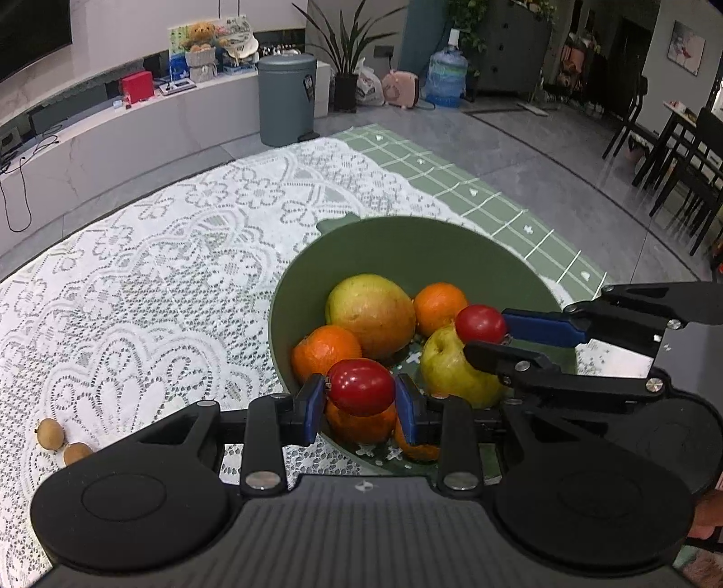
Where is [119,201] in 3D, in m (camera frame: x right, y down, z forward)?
(-0.964, -0.401, 1.037)

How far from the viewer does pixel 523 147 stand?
1.72 metres

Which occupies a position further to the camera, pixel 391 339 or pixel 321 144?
pixel 321 144

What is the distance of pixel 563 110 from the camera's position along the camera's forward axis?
9.469ft

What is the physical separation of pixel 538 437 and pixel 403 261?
20.3cm

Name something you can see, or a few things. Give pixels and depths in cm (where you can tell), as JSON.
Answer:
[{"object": "large mango", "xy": [371, 315], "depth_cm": 22.3}, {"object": "green bowl", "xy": [407, 253], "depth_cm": 26.8}, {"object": "white lace tablecloth", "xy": [158, 272]}, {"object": "oval red tomato", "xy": [360, 392], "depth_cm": 14.1}]

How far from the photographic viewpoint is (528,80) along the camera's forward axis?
2.41 meters

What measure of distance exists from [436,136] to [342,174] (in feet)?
4.59

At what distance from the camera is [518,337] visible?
0.19m

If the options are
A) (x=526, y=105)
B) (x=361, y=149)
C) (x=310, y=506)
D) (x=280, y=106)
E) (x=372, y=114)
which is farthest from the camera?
(x=526, y=105)

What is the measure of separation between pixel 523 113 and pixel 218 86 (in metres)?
2.40

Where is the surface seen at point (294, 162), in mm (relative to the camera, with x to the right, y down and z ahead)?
(-100, -202, 452)

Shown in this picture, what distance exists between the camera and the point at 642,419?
0.08 m

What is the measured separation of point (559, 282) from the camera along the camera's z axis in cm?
35.0

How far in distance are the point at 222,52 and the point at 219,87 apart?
25.7 cm

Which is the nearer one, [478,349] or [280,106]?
[478,349]

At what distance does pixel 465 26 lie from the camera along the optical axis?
1.72m

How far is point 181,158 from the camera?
4.070 feet
